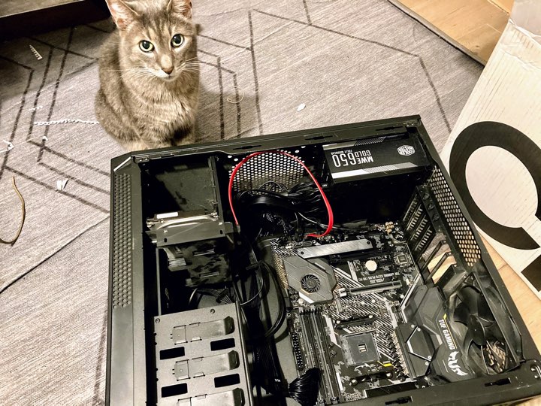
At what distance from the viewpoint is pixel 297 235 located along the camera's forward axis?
87 cm

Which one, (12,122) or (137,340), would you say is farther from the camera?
(12,122)

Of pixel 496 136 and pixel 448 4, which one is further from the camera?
pixel 448 4

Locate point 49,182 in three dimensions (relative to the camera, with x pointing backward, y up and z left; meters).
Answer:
(-1.23, 0.07, 0.72)

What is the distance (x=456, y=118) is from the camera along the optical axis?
52.7 inches

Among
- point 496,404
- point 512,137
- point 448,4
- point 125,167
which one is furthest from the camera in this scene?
point 448,4

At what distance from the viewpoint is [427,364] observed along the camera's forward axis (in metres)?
0.72

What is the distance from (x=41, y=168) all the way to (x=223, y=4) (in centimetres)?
100

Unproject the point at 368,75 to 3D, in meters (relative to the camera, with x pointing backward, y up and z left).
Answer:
(-1.44, 0.49, -0.37)

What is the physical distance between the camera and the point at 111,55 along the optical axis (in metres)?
1.07

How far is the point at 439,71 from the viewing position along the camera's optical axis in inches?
57.2

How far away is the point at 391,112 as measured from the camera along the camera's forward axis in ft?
4.44

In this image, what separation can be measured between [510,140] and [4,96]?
1.67 metres

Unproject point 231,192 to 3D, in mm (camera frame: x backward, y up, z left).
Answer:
(-793, 21, 83)

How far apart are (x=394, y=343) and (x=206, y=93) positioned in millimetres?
1065

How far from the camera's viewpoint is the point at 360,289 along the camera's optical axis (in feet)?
2.66

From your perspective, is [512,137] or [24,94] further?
[24,94]

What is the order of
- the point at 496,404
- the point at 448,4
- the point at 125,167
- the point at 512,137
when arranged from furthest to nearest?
1. the point at 448,4
2. the point at 512,137
3. the point at 125,167
4. the point at 496,404

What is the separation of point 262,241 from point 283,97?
2.33 ft

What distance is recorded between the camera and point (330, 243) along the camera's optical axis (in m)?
0.86

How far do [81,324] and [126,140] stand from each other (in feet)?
1.77

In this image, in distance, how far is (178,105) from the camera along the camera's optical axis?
103cm

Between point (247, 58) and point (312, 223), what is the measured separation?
2.92 feet
